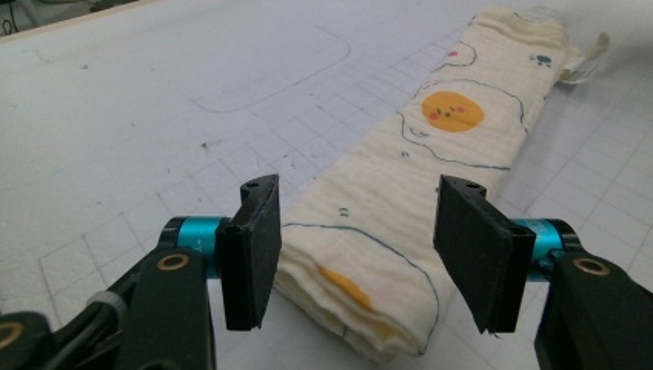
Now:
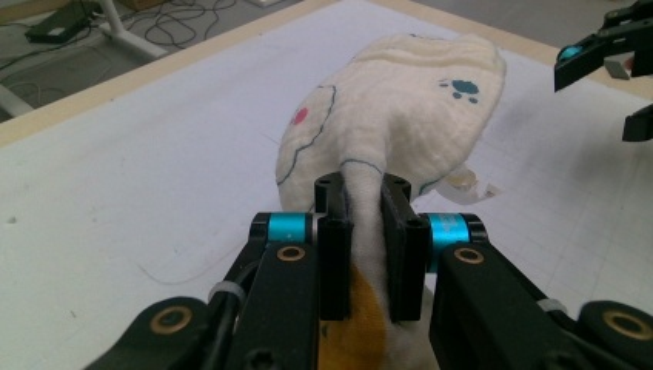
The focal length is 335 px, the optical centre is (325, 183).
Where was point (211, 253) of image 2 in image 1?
[256, 95]
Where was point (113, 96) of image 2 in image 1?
out of view
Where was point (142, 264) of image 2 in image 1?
[193, 98]
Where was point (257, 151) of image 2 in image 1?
[302, 34]
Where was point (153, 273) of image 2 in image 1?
[202, 104]
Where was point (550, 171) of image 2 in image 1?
[600, 61]
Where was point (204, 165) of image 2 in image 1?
[252, 41]
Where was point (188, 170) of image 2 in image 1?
[237, 43]
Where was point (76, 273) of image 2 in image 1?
[136, 101]
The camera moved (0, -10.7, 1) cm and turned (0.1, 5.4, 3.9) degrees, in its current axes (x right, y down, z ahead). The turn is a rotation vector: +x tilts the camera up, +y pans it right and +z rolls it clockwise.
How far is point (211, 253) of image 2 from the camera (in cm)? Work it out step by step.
Match in image 1: (256, 95)
Lens distortion: small
With the camera's turn undone = (256, 95) rotated by (-0.1, -5.4, -3.9) degrees = (216, 100)
Parallax in y = 100 - 253 = -153 px
Pixels from centre = 100 - 183 = -83 px
Depth = (focal length * move down - pixels from centre * move ahead) / parallax = (335 * (-10.7) - (-83) * 1) / (-153) = (-3584.5 - (-83)) / (-153) = -3501.5 / (-153) = 22.9 cm
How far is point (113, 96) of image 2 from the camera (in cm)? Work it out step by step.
Match in image 1: out of view, so can't triangulate
Depth: about 34.9 cm
